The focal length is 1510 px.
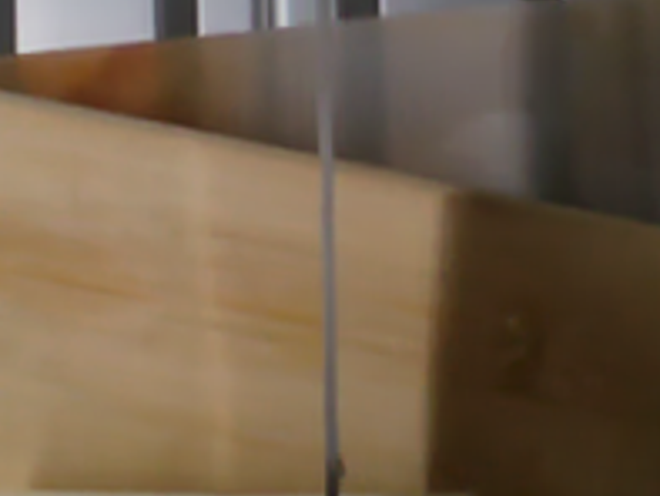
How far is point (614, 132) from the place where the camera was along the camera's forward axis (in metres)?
0.32

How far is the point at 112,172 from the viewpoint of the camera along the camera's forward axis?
0.31 metres

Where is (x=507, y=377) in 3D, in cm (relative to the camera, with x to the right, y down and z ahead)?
(3.6, 2.6, 30.4)

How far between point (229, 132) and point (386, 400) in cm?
6.7

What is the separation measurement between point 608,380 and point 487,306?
2.8 centimetres

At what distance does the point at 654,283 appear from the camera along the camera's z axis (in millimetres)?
304

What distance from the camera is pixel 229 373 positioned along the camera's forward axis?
0.30 m

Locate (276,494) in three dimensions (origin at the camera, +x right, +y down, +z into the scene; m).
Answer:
(-0.011, 0.049, 0.305)

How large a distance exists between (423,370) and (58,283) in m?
0.07

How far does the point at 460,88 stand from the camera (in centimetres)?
32.3

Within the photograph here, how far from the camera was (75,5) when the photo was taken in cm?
32.7

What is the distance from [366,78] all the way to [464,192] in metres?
0.04

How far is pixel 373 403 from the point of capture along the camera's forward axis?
0.30 meters

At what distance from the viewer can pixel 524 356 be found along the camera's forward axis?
0.999 ft

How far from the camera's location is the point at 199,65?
0.33 metres

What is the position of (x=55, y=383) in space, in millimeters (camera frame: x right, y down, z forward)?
(-55, 27, 306)

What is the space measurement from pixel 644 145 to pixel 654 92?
0.039ft
